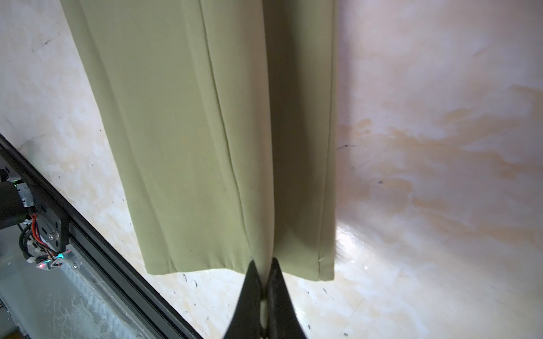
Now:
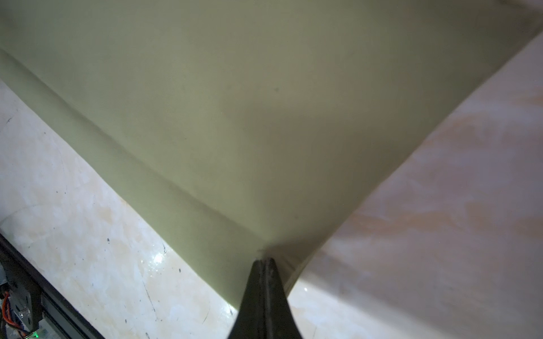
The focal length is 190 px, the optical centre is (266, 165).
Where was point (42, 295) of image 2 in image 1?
[71, 223]
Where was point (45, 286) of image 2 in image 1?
[75, 217]
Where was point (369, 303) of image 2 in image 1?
[424, 288]
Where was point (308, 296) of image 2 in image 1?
[365, 273]
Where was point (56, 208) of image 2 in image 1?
[98, 146]
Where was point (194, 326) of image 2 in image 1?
[237, 278]
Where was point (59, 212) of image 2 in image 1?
[100, 151]
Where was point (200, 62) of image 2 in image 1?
[319, 33]
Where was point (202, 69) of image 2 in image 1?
[320, 41]
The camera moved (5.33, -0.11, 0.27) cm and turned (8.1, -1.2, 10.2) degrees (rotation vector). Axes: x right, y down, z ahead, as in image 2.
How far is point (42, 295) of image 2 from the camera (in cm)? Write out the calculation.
Same point in image 1: (71, 223)
Lens distortion: small, but non-square pixels can throw off triangulation
Estimated depth ≈ 26.3 cm
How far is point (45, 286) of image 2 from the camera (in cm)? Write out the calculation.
Same point in image 1: (75, 217)
Lens distortion: small, but non-square pixels can throw off triangulation
Estimated depth ≈ 25.7 cm
